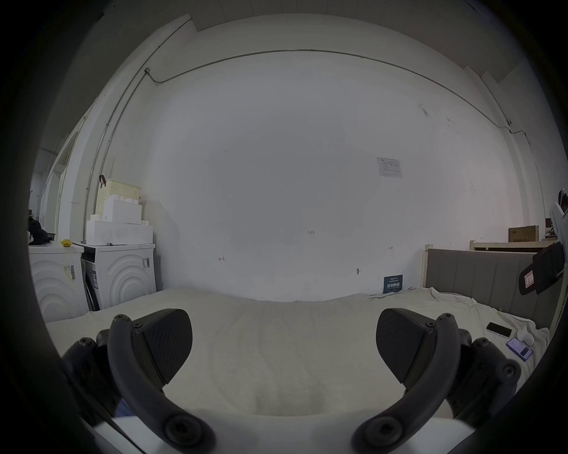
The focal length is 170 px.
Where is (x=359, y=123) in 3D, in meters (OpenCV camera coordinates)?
(0.632, -0.881, 1.150)

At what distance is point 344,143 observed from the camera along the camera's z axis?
1149mm

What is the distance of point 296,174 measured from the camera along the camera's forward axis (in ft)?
3.80

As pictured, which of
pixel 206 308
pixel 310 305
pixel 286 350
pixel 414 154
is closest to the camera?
pixel 286 350

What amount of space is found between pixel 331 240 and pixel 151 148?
200.5 cm

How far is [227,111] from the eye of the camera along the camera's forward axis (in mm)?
1237

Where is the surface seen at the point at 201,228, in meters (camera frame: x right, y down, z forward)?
(-0.630, 0.009, 1.183)

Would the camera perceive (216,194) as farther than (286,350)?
Yes

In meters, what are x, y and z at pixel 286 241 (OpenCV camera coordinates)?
(0.016, 0.092, 1.132)

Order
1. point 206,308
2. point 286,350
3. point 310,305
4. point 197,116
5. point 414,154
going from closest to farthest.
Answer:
1. point 286,350
2. point 206,308
3. point 310,305
4. point 414,154
5. point 197,116

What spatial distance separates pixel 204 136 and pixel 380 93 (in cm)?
177.3

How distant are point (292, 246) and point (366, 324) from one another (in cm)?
67.4

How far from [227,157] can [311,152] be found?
0.65 metres

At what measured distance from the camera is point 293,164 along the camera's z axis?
1163mm

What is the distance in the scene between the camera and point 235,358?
431 mm

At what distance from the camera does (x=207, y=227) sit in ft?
3.87

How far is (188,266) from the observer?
3.843 feet

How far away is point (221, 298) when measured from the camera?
100.5cm

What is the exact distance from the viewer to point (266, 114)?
1204mm

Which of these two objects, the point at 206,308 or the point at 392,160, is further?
the point at 392,160

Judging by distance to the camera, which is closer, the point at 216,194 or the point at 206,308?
the point at 206,308

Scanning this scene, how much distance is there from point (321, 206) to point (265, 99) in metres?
1.09

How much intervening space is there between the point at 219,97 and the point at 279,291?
1851 millimetres
